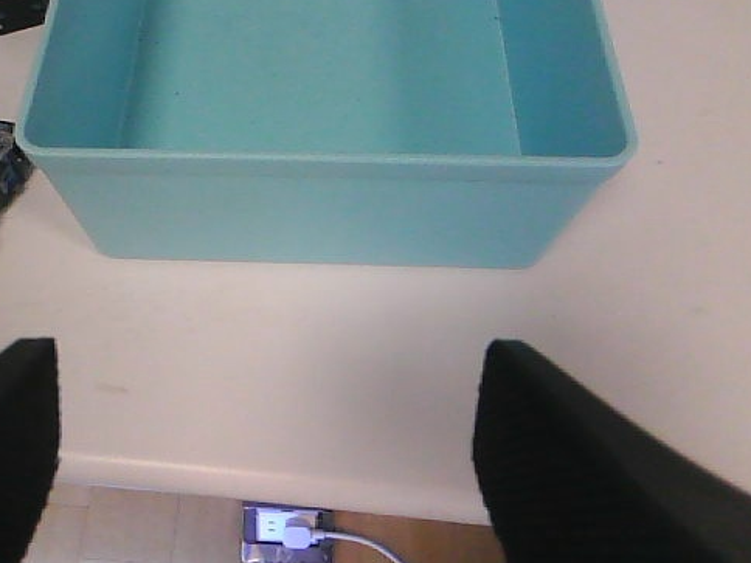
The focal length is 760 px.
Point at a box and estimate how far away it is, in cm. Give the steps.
Pixel: (318, 207)
Endpoints: (39, 62), (613, 62)
Apparent span = 613 − 39 = 574 px
True span ≈ 23.4 cm
Depth = focal length × true span ÷ apparent span = 760 × 23.4 ÷ 574 = 31.0 cm
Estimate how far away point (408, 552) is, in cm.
100.4
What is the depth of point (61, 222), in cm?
39.9
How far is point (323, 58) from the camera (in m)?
0.446
